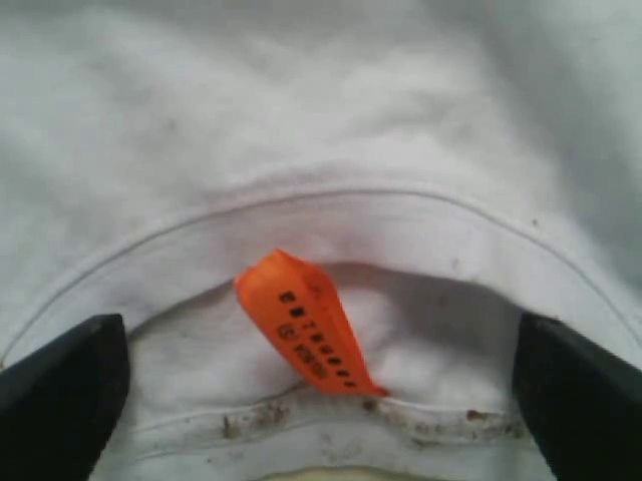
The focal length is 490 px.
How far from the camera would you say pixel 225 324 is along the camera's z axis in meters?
0.123

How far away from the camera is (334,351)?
0.100m

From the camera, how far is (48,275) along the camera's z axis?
0.393ft

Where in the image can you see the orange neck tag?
[305,326]

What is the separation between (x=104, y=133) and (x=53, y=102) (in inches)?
0.50

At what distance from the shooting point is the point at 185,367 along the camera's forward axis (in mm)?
123

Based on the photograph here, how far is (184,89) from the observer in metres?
0.113

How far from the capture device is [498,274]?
0.114 metres

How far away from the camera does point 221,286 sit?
0.120 m

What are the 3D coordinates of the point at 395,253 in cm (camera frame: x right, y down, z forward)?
(1.8, 0.8, 11.3)

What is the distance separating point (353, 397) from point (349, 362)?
2.1 centimetres

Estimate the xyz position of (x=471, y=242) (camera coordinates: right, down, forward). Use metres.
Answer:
(0.035, 0.005, 0.113)

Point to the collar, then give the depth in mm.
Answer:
(332, 216), 115 mm

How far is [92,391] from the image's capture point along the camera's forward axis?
0.103 metres

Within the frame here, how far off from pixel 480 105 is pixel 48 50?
3.88 inches

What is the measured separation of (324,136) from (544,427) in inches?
3.13
